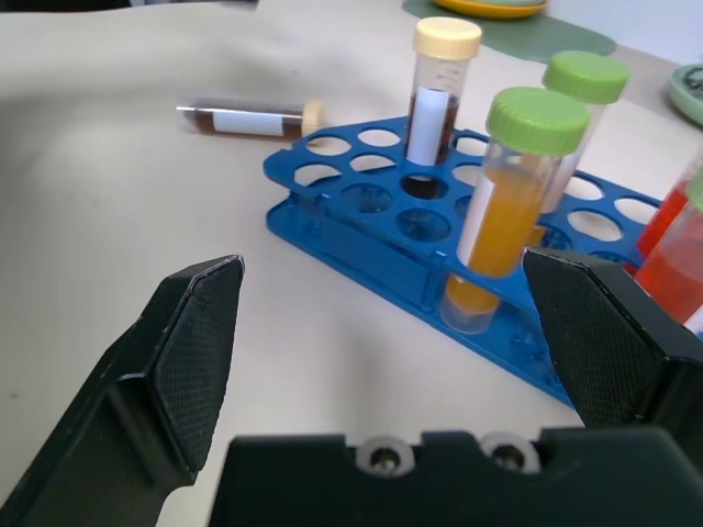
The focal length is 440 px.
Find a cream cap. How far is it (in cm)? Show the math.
Location: (443, 37)
Edge pixels: (415, 34), (480, 43)
Size in the image = √((480 - 415)² + (43 - 34)²) = 66 px
Actual size ≈ 3.2 cm
Depth = focal length × actual size / size in the image = 440 × 3.2 / 66 = 21.3 cm
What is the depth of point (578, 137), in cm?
14.7
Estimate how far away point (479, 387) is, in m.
0.200
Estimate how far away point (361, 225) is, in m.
0.214
